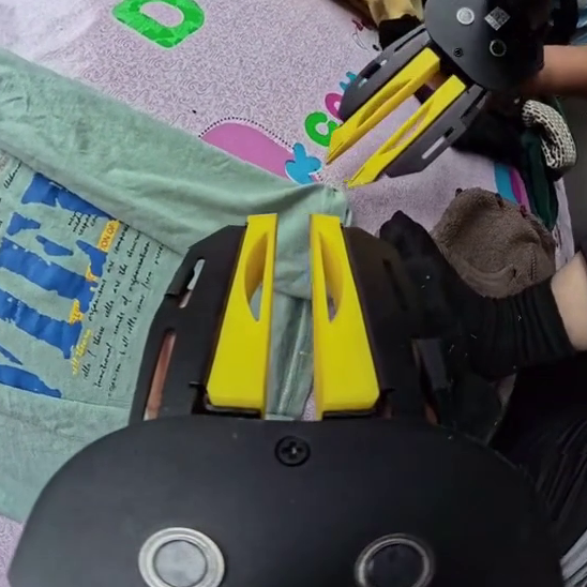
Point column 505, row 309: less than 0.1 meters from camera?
No.

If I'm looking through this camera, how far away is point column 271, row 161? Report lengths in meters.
0.241 meters.

